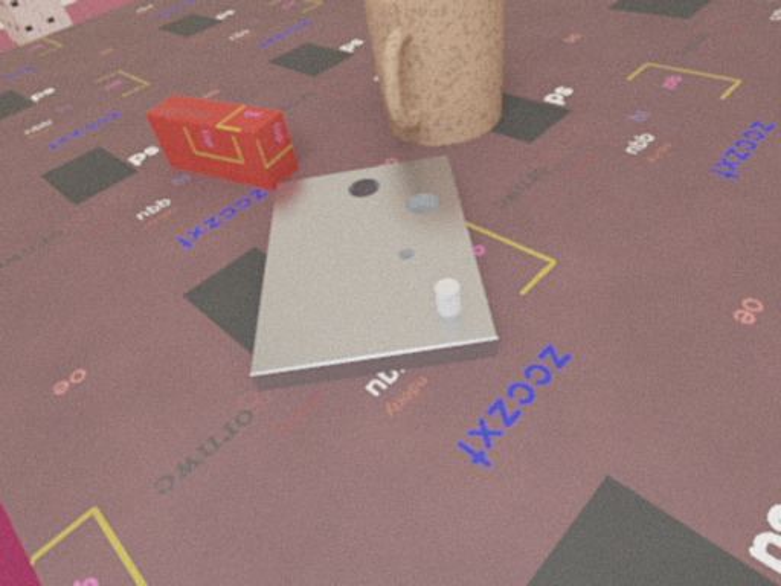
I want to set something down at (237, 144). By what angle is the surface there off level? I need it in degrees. 90°.
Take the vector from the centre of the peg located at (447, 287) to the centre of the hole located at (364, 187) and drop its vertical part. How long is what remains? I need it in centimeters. 11.9 centimeters.
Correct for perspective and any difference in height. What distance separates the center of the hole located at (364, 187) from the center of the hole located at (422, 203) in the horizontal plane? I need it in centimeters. 4.3 centimeters.
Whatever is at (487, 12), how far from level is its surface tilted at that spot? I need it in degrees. 90°.
